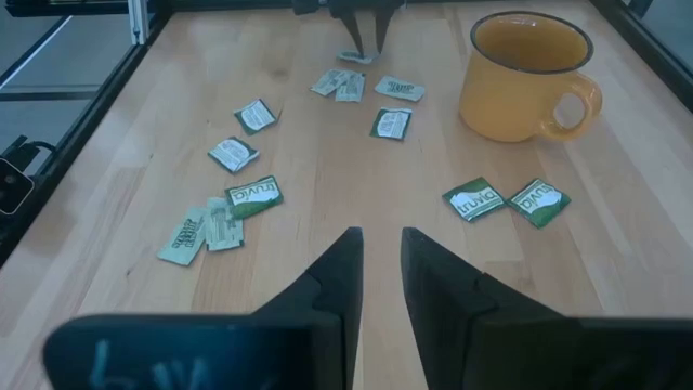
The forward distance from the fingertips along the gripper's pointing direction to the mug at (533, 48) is 31.0 cm.
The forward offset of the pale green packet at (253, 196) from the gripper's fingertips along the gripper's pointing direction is 22.9 cm.
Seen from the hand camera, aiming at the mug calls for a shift up.
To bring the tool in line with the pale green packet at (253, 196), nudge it left.
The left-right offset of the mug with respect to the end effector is 19.1 cm right.
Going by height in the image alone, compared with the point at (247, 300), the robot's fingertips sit higher.
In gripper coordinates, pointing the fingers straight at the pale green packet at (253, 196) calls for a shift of 10.1 cm left and 6.8 cm down.
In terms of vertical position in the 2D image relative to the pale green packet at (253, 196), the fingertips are further down.
